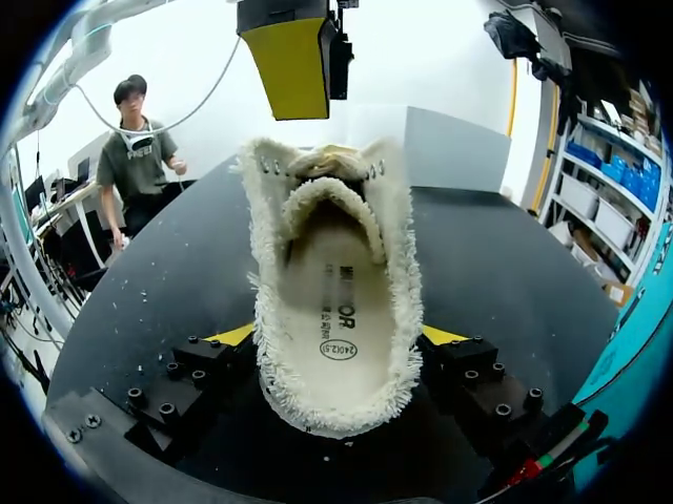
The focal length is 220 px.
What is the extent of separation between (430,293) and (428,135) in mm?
287

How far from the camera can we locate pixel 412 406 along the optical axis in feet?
0.29

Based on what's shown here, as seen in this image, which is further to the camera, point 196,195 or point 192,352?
point 196,195

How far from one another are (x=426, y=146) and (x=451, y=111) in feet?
5.23

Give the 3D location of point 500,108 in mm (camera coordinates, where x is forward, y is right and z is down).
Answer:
(1316, 1488, -1301)

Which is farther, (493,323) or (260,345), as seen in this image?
(493,323)

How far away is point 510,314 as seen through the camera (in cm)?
13.6

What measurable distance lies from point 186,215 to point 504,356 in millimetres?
373

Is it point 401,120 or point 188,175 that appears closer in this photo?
point 401,120

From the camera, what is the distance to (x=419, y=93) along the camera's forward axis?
127.3 centimetres

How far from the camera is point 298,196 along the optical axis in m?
0.12

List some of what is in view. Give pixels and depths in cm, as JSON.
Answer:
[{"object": "shoe", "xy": [334, 305], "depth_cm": 12.0}]

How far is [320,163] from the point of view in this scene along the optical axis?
16.0 centimetres

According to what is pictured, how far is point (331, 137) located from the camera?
142.4cm

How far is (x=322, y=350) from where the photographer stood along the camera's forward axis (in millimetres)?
99

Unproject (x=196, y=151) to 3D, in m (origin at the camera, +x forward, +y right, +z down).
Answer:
(1.279, -1.042, -0.725)

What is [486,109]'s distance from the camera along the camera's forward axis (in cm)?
133.6

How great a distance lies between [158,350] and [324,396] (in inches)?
4.55
